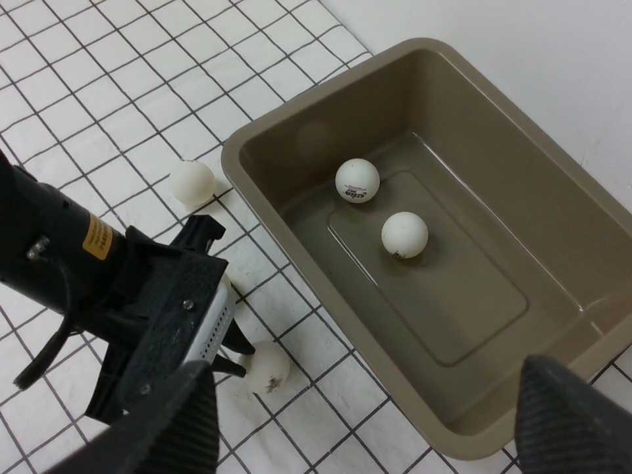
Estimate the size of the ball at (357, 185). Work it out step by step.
Actual size ≈ 3.9 cm
Endpoints: (357, 158), (357, 203)
Size in pixels = 203 - 158 = 45 px
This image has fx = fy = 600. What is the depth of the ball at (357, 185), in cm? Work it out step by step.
Distance = focal length · actual size / size in pixels = 600 · 3.9 / 45 = 52.0 cm
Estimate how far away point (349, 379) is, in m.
0.479
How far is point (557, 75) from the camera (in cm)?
45.4
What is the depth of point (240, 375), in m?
0.425
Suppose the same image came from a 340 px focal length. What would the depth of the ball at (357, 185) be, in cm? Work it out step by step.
Distance = focal length · actual size / size in pixels = 340 · 3.9 / 45 = 29.5 cm
